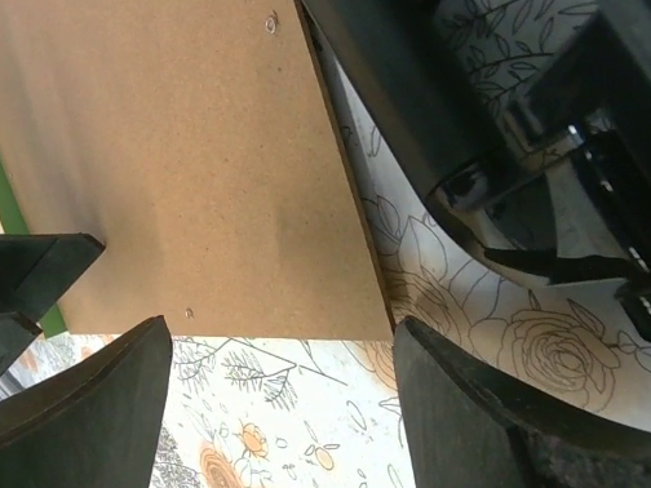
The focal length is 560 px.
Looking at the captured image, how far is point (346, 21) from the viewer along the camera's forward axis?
4.47 inches

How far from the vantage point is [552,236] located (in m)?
0.086

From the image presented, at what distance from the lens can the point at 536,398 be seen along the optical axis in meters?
0.091

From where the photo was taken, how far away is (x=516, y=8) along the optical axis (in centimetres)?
11.3

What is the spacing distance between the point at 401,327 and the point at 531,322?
0.030m

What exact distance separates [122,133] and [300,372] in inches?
5.05

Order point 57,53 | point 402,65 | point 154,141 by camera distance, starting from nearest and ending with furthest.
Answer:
point 402,65 < point 154,141 < point 57,53

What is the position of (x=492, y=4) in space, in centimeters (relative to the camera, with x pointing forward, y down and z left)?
(11.6, -4.8, -3.3)

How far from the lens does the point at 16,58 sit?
295mm

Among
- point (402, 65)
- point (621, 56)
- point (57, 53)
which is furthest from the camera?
point (57, 53)

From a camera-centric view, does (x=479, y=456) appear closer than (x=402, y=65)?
Yes

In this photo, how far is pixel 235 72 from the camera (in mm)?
172

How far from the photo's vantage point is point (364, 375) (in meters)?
0.177

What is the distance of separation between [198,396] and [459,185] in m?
0.204

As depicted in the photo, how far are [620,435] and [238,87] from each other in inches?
5.52

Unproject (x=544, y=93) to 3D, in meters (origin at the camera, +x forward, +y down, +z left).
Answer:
(0.067, -0.017, -0.025)

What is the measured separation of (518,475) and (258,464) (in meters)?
0.198

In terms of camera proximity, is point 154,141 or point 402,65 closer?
point 402,65

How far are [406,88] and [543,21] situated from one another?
1.16 inches

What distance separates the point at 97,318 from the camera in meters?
0.331

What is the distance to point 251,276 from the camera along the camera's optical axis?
0.656ft

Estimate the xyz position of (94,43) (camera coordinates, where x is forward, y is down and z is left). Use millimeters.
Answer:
(231, -85, 98)

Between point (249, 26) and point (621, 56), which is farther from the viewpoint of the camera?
point (249, 26)
